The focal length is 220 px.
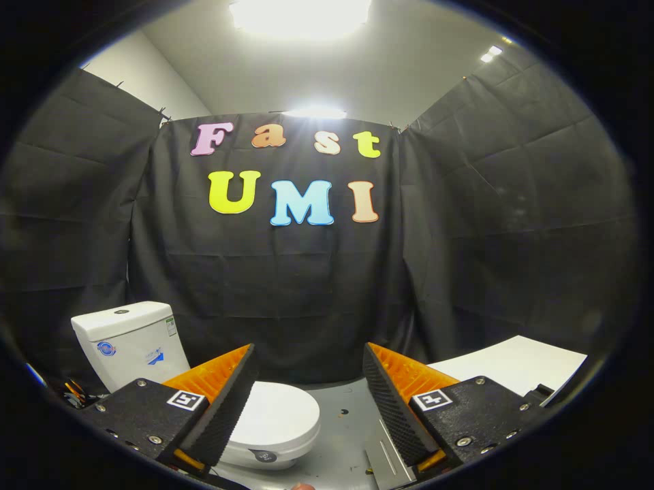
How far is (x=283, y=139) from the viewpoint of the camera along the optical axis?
4.438 ft

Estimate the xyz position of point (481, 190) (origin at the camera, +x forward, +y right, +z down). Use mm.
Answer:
(758, 660, -270)

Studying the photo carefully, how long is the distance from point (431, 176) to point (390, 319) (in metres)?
0.960

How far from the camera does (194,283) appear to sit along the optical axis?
1.038 meters

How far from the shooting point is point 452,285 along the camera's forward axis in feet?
2.923

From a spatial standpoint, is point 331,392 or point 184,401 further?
point 331,392

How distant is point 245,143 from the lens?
4.271ft

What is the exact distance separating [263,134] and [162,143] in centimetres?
76.6

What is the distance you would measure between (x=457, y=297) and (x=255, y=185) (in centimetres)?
126.3

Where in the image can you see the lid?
[273,415]

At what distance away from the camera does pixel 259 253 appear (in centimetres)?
113.8

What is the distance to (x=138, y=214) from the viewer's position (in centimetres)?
98.1

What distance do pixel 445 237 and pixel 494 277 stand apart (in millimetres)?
372

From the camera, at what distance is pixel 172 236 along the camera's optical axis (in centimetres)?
104.7

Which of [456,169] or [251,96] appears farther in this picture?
[251,96]

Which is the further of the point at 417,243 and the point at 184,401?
the point at 417,243

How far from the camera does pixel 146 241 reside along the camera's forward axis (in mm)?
984

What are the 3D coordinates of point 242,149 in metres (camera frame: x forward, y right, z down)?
(1.287, -0.554, -0.740)
